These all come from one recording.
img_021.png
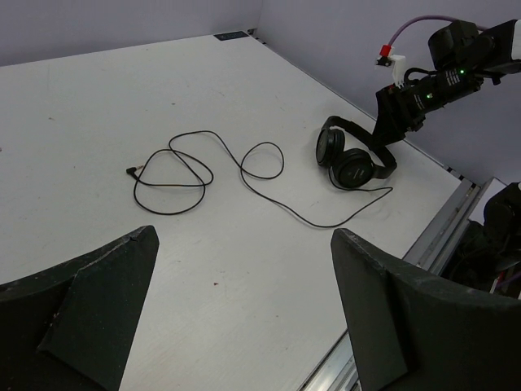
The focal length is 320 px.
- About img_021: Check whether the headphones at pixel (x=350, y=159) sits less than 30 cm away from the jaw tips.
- no
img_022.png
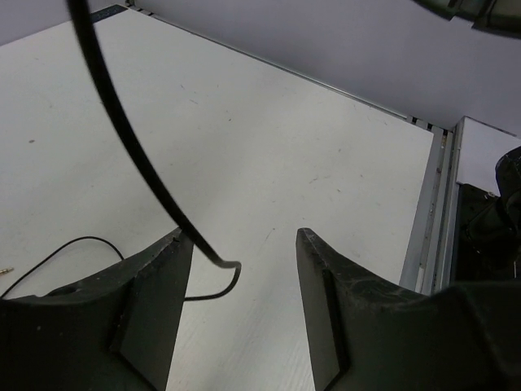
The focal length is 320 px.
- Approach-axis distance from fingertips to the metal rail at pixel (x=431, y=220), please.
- 17.4 cm
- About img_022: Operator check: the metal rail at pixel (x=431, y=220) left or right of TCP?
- right
